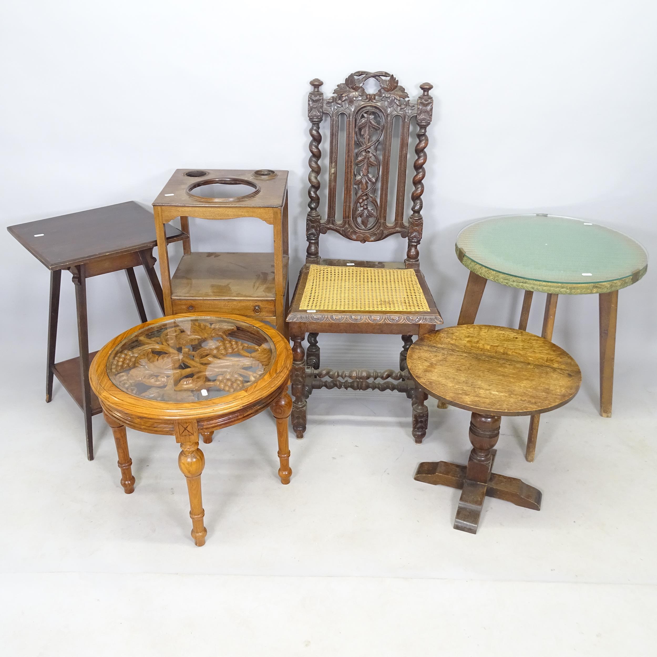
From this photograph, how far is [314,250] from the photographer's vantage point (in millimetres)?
2809

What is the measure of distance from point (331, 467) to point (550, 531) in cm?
86

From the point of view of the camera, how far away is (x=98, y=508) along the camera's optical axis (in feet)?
7.48

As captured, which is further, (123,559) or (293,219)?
(293,219)

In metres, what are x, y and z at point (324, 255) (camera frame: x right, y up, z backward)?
(-0.02, 0.36, -3.01)

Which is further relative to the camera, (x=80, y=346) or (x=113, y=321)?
(x=113, y=321)

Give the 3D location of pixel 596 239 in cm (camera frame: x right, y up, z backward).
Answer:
(113, 38, -256)

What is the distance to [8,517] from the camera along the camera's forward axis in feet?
7.29

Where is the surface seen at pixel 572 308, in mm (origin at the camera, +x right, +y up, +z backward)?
(1258, 102, -3137)

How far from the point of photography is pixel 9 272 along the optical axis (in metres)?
3.08

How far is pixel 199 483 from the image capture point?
2.05 metres

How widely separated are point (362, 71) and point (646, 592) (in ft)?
7.14

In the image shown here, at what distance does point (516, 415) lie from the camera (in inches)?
77.8

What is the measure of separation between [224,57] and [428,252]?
4.18 ft

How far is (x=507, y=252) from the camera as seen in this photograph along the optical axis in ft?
7.97

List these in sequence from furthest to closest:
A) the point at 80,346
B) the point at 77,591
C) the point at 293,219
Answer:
the point at 293,219 > the point at 80,346 > the point at 77,591

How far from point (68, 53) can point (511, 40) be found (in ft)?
6.12

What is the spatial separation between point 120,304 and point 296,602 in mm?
1879

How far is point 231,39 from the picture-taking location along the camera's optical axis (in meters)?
2.54

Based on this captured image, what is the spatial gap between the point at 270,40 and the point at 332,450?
68.6 inches

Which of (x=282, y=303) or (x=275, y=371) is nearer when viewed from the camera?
(x=275, y=371)

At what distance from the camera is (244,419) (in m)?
2.00

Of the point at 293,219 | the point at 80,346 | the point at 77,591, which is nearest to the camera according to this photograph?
the point at 77,591
